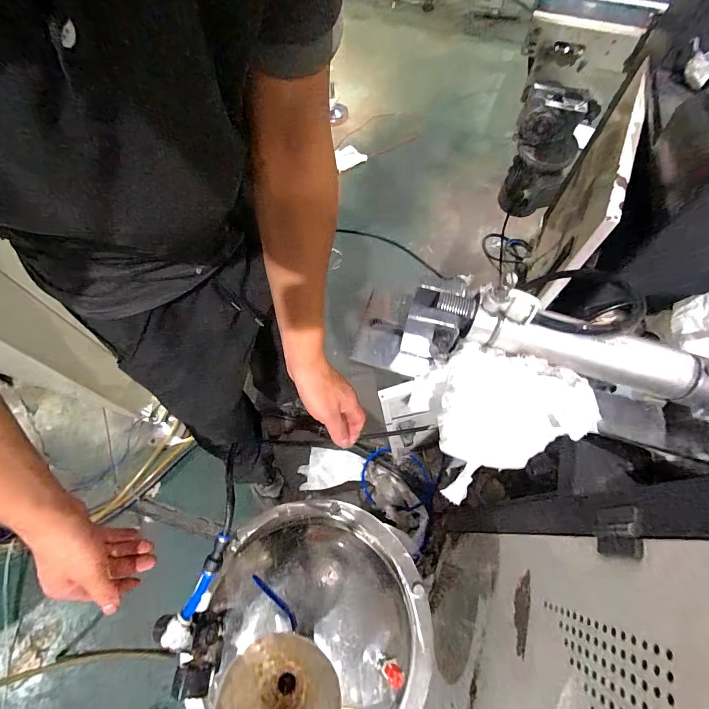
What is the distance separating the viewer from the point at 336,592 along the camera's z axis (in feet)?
1.514

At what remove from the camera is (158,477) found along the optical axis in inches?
44.46

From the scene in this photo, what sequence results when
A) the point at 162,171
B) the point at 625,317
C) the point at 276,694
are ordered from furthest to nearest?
the point at 625,317
the point at 276,694
the point at 162,171

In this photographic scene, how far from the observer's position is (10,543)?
105.5 centimetres

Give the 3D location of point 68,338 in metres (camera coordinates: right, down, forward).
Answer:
(-0.619, -0.034, 0.807)

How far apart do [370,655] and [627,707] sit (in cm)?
25.6

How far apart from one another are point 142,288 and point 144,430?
876 millimetres

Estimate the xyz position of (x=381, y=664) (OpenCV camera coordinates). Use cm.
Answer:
(3.1, 35.1, 42.2)

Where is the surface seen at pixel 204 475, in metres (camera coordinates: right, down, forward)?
(-0.443, 0.358, 1.103)

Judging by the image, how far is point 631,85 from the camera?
0.561 meters

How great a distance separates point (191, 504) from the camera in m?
1.084

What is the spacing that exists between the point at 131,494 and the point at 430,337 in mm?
1145

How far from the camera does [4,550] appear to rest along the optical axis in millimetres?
1065

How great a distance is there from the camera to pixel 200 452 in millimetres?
1121

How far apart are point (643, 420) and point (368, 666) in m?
0.389

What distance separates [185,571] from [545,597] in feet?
3.294

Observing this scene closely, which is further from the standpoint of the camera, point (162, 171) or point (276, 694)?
point (276, 694)

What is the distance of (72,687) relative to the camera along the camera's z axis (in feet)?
3.177

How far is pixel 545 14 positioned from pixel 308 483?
1265mm

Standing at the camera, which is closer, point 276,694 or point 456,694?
point 276,694

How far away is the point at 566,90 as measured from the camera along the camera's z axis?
785 mm

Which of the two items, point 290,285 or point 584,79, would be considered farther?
point 584,79

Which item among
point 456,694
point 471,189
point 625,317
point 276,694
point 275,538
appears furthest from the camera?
point 471,189
